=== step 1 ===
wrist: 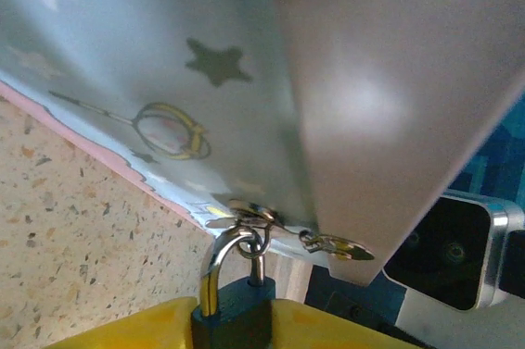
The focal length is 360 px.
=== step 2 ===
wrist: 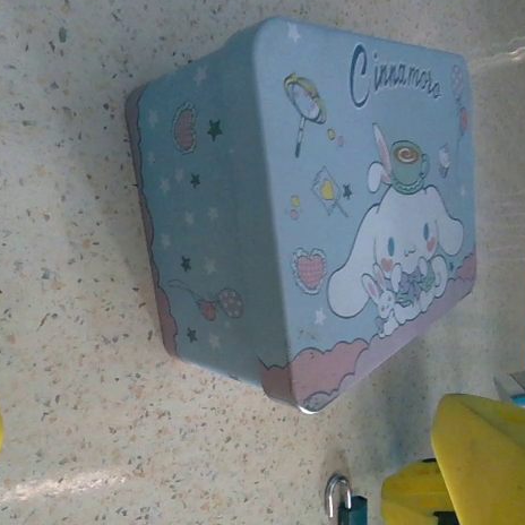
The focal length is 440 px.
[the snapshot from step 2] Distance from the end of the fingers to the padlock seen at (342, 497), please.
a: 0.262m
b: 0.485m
a
